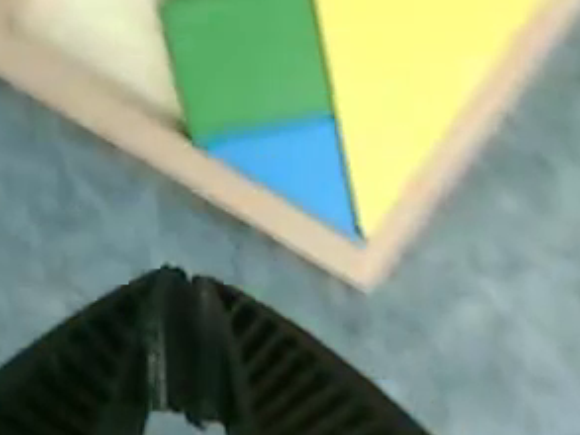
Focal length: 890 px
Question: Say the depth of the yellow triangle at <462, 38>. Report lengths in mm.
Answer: 207

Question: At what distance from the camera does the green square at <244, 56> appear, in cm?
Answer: 20.6

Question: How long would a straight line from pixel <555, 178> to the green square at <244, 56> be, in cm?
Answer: 8.5

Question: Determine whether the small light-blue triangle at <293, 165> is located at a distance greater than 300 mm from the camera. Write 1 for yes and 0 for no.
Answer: 0

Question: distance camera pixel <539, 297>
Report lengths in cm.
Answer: 23.9

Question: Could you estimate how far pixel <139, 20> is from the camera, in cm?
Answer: 20.8

